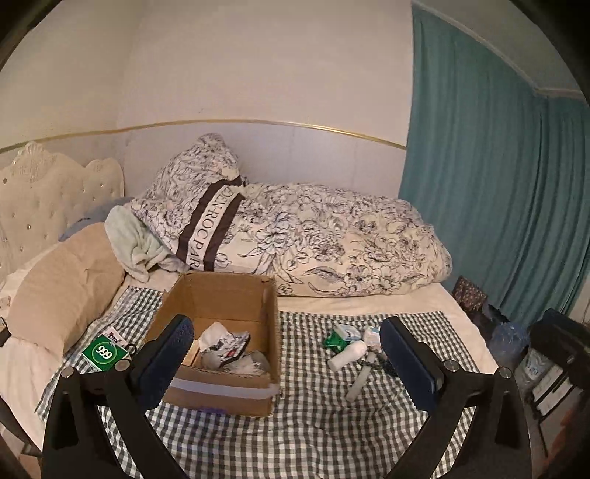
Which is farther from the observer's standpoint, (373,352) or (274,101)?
(274,101)

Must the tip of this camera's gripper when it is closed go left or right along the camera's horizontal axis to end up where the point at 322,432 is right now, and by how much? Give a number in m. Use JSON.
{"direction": "right", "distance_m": 0.068}

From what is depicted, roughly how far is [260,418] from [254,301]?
0.928 ft

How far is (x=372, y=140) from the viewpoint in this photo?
1.17m

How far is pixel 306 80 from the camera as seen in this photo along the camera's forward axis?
3.435ft

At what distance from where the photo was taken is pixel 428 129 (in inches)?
43.79

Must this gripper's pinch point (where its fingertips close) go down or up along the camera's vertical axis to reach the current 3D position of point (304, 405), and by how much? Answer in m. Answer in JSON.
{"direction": "down", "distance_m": 0.260}

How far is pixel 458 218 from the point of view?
4.475 feet

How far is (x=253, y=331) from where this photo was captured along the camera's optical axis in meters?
0.55

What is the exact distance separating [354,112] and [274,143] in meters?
0.52

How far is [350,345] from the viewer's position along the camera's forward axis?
1.605ft

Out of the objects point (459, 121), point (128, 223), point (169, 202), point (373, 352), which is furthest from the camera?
point (459, 121)

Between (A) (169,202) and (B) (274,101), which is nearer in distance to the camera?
(A) (169,202)

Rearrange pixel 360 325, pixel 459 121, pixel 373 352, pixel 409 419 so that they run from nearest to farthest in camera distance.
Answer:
pixel 409 419 < pixel 373 352 < pixel 360 325 < pixel 459 121

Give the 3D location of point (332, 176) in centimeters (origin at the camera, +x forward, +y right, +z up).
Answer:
(128.9, 27.6, 45.7)

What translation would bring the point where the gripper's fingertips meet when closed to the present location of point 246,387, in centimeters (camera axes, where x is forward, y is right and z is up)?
(15.5, -5.8, -15.9)

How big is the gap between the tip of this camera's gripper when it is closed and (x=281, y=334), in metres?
0.46

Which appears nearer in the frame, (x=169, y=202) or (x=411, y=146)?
(x=169, y=202)

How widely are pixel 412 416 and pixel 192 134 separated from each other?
165.2cm

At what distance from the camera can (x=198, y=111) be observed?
3.790 ft

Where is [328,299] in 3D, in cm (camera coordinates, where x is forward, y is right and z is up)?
(71.7, 13.5, -14.9)

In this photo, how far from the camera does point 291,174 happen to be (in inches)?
51.17

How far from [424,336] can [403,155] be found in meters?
1.11

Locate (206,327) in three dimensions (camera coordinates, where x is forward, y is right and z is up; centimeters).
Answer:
(54.3, -20.6, -19.1)

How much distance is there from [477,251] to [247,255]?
197.7 cm

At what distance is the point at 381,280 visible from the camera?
2.345 feet

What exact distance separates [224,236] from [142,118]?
1337 millimetres
